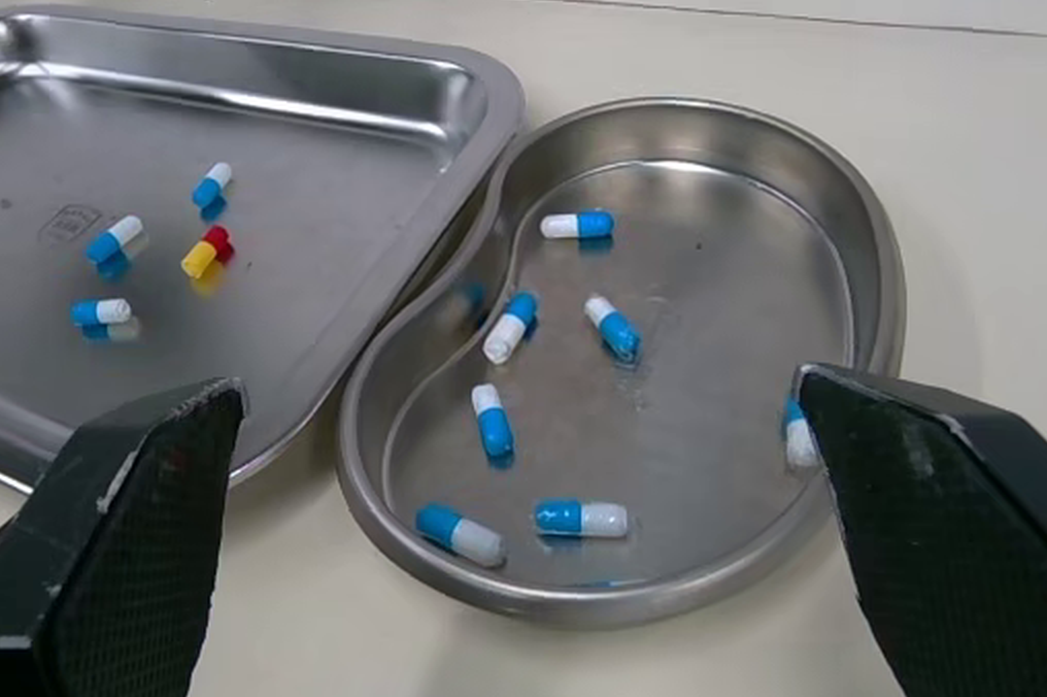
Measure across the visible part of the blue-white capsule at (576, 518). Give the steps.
Physical span ~ 2.1 cm
Edge pixels: (534, 516), (627, 521)
Span in the image = sqrt((627 - 534)**2 + (521 - 516)**2) = 93 px
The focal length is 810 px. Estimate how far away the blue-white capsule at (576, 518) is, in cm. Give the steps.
Depth = focal length * physical span / span in the image = 810 * 2.1 / 93 = 18.3 cm
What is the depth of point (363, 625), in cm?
17.2
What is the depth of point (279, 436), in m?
0.19
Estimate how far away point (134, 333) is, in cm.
25.4
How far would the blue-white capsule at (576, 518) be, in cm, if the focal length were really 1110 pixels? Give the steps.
Depth = focal length * physical span / span in the image = 1110 * 2.1 / 93 = 25.1 cm
